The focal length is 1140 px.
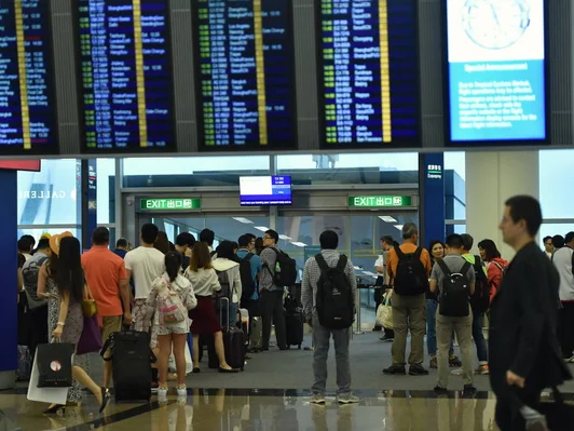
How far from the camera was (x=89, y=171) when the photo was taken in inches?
824

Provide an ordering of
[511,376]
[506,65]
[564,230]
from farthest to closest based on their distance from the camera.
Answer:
[564,230]
[506,65]
[511,376]

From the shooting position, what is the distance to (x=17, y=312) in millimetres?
12465

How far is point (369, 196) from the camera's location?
80.2ft

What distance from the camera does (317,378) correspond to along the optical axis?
10300 mm

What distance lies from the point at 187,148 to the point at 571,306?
7.81 meters

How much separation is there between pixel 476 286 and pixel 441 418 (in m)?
3.18

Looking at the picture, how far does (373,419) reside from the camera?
927 cm

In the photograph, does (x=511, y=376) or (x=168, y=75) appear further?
(x=168, y=75)

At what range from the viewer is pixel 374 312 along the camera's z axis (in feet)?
73.9

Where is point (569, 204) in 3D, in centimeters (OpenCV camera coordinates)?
(594, -23, 2409)

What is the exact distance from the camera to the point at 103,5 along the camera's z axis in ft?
25.6

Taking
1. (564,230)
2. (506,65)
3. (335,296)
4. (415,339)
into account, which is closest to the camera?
(506,65)

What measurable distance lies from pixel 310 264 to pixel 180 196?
15.0 m

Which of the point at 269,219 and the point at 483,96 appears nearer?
the point at 483,96

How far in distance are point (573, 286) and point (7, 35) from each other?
8.52 metres

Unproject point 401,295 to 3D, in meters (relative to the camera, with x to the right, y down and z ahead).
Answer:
(1.24, 0.86, 12.36)

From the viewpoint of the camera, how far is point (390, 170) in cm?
2449

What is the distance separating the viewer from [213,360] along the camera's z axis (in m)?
13.7

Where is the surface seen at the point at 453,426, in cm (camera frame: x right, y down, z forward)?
(129, 163, 886)

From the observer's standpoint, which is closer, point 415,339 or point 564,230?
point 415,339

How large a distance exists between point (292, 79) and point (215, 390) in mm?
4709

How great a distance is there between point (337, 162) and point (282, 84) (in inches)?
672
